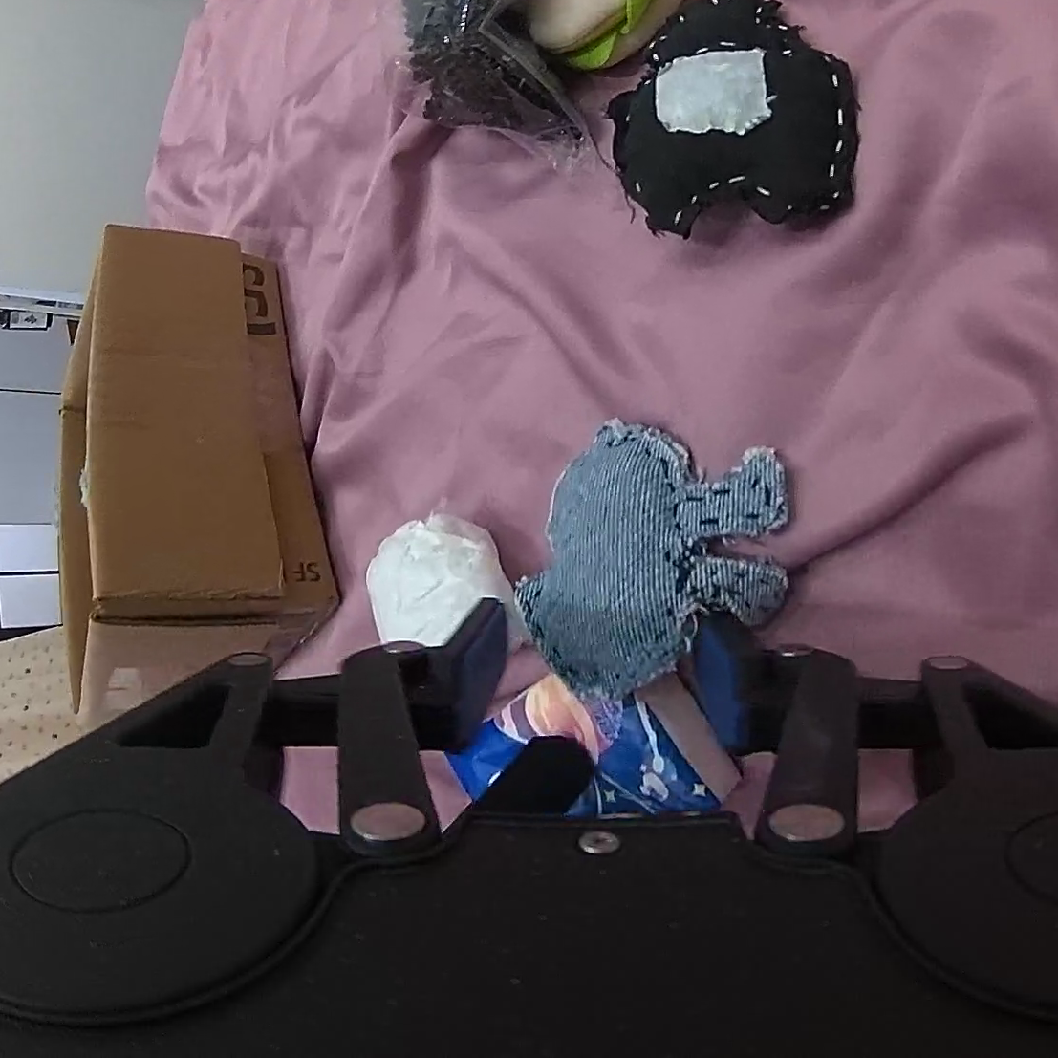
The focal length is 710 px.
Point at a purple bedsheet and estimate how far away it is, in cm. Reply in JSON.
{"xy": [1048, 391], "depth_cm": 11.3}
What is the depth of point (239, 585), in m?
0.221
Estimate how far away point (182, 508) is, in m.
0.222
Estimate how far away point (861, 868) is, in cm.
5.1
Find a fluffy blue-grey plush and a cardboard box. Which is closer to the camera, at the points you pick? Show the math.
Fluffy blue-grey plush: pixel (635, 521), depth ≈ 15.5 cm
Cardboard box: pixel (194, 555), depth ≈ 21.6 cm
Comparison: 15.5 < 21.6
Closer to the camera: fluffy blue-grey plush
